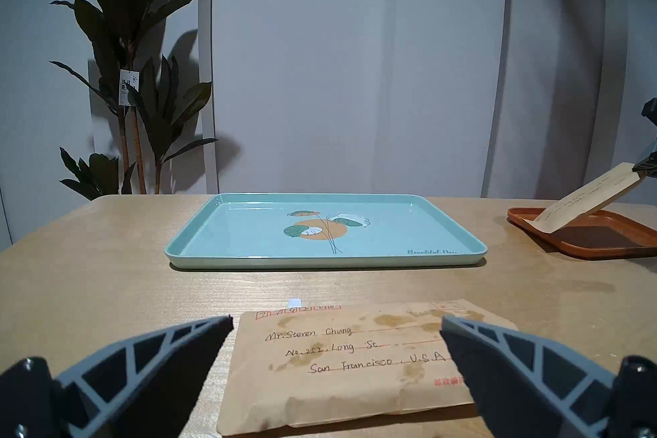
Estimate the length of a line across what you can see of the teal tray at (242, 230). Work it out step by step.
True size ≈ 34.5 cm
Opposite edges: (179, 231), (467, 231)
Size in the image = 467 − 179 = 288 px
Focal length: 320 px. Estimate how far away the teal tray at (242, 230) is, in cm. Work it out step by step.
Depth = focal length × true size ÷ size in the image = 320 × 34.5 ÷ 288 = 38.3 cm
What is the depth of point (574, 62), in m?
1.586
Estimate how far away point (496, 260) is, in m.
0.358
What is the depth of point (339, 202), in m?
0.527
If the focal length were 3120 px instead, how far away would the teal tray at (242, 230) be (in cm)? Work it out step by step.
Depth = focal length × true size ÷ size in the image = 3120 × 34.5 ÷ 288 = 373.8 cm
